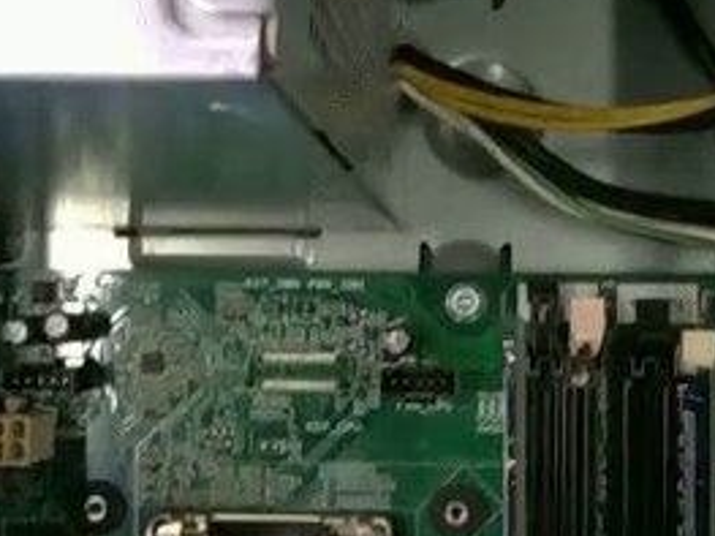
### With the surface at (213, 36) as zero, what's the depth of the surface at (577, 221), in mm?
It's 142 millimeters deeper.

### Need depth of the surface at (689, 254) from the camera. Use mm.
Depth: 220 millimeters.

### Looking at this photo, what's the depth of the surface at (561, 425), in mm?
I'd estimate 213 millimeters.

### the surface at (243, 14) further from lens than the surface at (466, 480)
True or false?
False

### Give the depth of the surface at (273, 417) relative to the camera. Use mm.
It's 225 millimeters away.

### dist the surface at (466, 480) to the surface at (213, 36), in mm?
It's about 152 millimeters.

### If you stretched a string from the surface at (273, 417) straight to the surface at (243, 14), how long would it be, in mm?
About 150 millimeters apart.

